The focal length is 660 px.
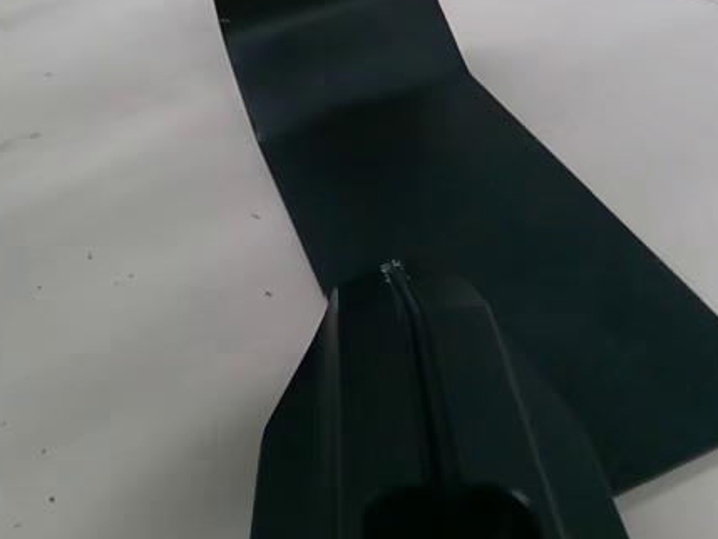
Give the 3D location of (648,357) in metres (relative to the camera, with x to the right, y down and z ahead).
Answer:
(0.042, 0.013, 0.099)

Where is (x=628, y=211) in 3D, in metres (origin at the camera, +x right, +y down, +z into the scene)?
(0.049, -0.011, 0.120)

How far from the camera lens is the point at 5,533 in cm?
9.0

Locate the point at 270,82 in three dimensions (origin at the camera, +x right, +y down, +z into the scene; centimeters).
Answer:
(-2.0, -4.2, 14.3)

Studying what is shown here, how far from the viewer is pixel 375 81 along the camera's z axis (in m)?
0.15

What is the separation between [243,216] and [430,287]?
0.181 feet

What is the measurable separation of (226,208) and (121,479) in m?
0.05

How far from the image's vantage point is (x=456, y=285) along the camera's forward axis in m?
0.08

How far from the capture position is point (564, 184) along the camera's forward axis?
0.12 m

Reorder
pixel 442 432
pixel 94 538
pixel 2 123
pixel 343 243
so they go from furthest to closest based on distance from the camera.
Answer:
1. pixel 2 123
2. pixel 343 243
3. pixel 94 538
4. pixel 442 432

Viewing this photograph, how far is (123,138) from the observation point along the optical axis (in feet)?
0.48

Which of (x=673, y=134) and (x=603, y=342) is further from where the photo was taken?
(x=673, y=134)

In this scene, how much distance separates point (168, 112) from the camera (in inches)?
5.92

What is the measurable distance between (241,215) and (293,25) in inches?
1.91

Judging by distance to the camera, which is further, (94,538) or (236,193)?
(236,193)

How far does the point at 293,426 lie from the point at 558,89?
0.363ft

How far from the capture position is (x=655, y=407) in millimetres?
94

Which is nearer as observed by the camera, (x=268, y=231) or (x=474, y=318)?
(x=474, y=318)

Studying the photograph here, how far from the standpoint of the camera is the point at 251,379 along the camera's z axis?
0.336 ft

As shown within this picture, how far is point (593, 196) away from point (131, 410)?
8.9 centimetres

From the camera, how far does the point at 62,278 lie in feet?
0.39

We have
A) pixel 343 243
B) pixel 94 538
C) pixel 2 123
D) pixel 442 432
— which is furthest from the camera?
pixel 2 123

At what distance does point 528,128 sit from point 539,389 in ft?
0.26
